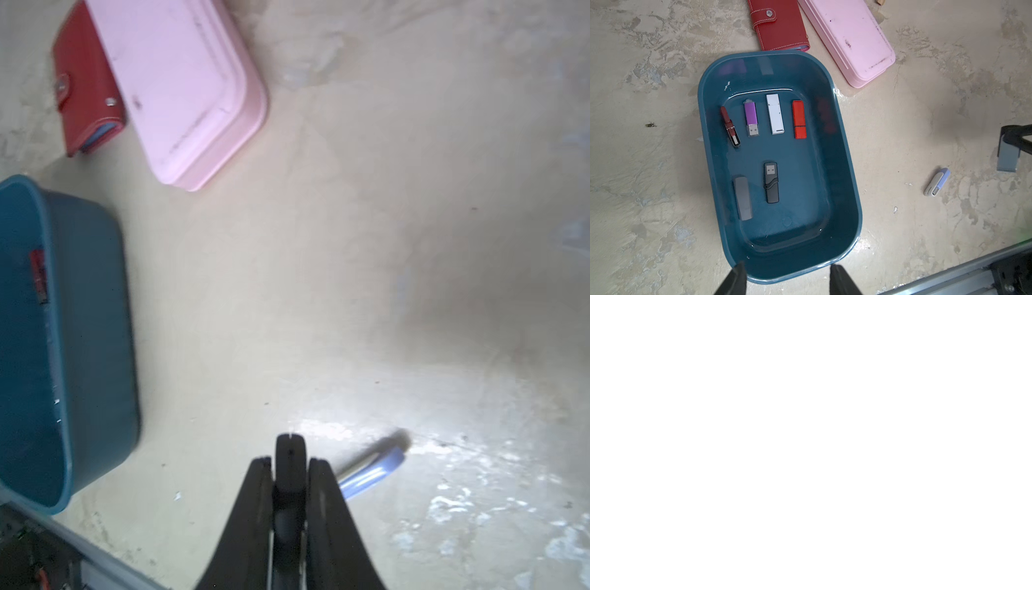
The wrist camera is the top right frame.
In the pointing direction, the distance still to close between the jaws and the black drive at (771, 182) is 17 cm.
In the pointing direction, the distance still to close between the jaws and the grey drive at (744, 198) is 15 cm.
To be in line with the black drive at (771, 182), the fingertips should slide 3 cm to the left.
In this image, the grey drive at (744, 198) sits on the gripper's left.
